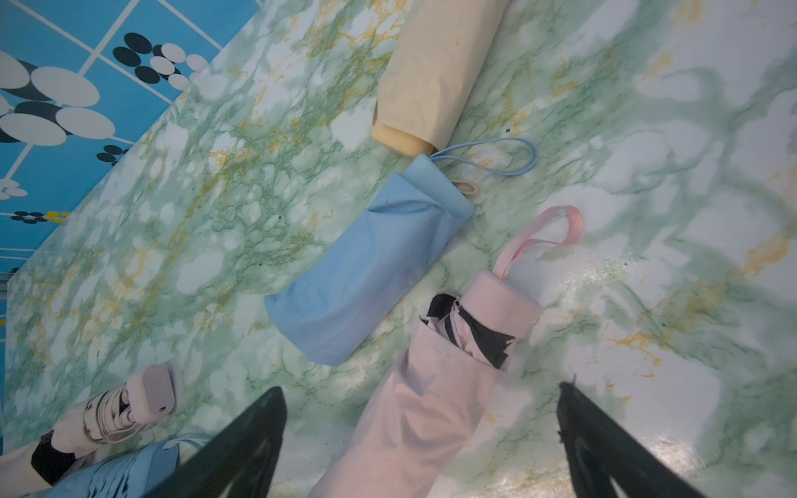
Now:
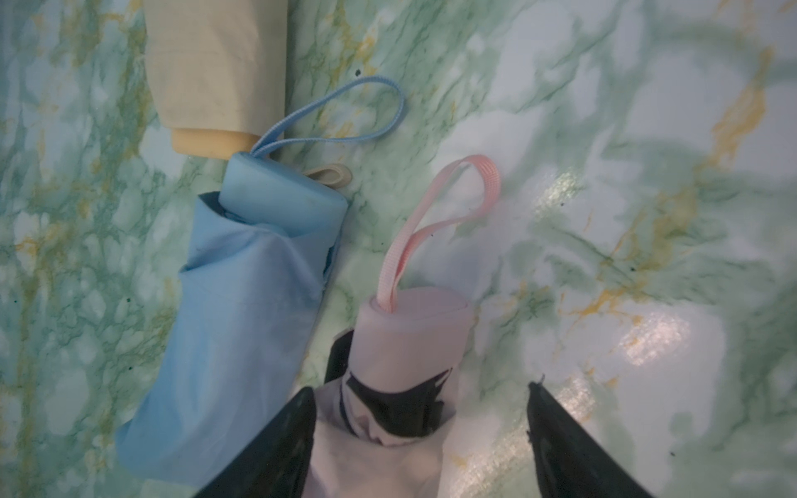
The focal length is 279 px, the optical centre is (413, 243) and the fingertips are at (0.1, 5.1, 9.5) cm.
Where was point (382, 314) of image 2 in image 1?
[496, 278]
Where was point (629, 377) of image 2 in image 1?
[639, 399]
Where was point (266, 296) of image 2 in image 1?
[415, 246]
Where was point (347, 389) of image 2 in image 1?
[457, 317]
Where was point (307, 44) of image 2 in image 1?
[478, 100]
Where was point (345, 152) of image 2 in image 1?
[480, 176]
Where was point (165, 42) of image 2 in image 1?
[404, 77]
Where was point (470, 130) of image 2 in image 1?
[574, 193]
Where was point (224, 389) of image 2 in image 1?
[357, 295]
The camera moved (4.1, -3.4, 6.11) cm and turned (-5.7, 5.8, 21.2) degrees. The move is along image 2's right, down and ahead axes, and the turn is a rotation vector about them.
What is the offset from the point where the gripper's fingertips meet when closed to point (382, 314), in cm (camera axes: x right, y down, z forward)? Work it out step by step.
In image 1: (496, 278)
Lens distortion: small
With the camera's turn undone = (496, 278) rotated by (5.7, -5.8, -21.2) degrees = (468, 224)
Parallax in y = 224 − 314 = -90 px
Pixels from centre = 224 − 243 = -19 px
Depth = (focal length × move down − pixels from centre × move ahead) / parallax = (279 × (-3.4) − (-19) × 6.11) / (-90) = (-948.6 − (-116.09)) / (-90) = -832.51 / (-90) = 9.3 cm
Right of the camera ≈ -1.0 cm
Down from the camera ≈ 2.2 cm
From the fingertips = (right, down, depth) − fingertips = (-1.0, 2.2, 9.3) − (0.1, 5.1, 9.5) = (-1.1, -2.9, -0.2) cm
Between the fingers? no
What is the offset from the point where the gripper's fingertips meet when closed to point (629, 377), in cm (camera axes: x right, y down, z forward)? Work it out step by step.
In image 1: (639, 399)
Lens distortion: small
With the camera's turn undone = (639, 399) rotated by (5.7, -5.8, -21.2) degrees = (621, 279)
Parallax in y = 279 − 377 = -98 px
Pixels from centre = 279 − 243 = 36 px
Depth = (focal length × move down − pixels from centre × move ahead) / parallax = (279 × (-3.4) − 36 × 6.11) / (-98) = (-948.6 − 219.96) / (-98) = -1168.56 / (-98) = 11.9 cm
Right of the camera ≈ 9.2 cm
Down from the camera ≈ 5.4 cm
From the fingertips = (right, down, depth) − fingertips = (9.2, 5.4, 11.9) − (0.1, 5.1, 9.5) = (9.1, 0.3, 2.4) cm
Between the fingers? no
